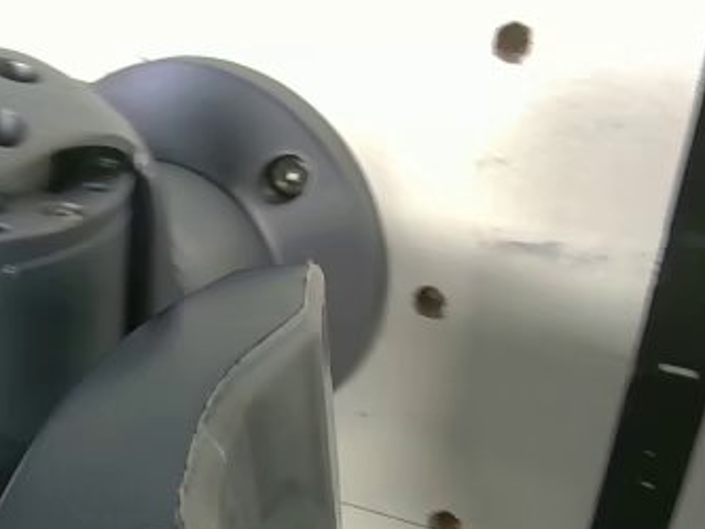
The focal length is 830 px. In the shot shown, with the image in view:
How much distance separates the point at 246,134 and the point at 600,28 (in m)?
0.082

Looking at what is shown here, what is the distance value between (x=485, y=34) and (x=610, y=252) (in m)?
0.058

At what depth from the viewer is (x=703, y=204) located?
0.619 feet

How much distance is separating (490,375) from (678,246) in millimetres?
57

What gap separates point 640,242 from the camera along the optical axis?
19.6cm

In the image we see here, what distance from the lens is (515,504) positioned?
23.0 centimetres

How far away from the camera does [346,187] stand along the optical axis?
20.5cm

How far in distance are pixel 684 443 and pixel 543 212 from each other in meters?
0.069

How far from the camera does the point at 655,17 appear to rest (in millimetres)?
180

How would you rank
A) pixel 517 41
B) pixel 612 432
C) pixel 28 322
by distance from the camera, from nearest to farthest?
pixel 28 322 < pixel 517 41 < pixel 612 432

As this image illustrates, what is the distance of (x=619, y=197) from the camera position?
0.636ft

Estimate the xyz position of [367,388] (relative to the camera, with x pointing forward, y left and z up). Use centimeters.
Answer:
(23.4, -0.4, -3.5)

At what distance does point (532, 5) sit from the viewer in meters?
0.187

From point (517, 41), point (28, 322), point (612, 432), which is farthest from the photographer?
point (612, 432)

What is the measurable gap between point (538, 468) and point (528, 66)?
10.6 centimetres

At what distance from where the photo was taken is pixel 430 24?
0.195 m

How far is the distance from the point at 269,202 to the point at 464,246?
50 mm

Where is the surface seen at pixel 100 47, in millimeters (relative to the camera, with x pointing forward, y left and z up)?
(224, 67, 58)

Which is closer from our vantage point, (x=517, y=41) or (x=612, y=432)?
(x=517, y=41)

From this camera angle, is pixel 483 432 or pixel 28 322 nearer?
pixel 28 322

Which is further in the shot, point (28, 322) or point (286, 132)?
point (286, 132)

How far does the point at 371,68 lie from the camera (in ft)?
0.666

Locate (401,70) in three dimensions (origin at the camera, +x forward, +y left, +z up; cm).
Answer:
(20.1, -1.1, 4.5)
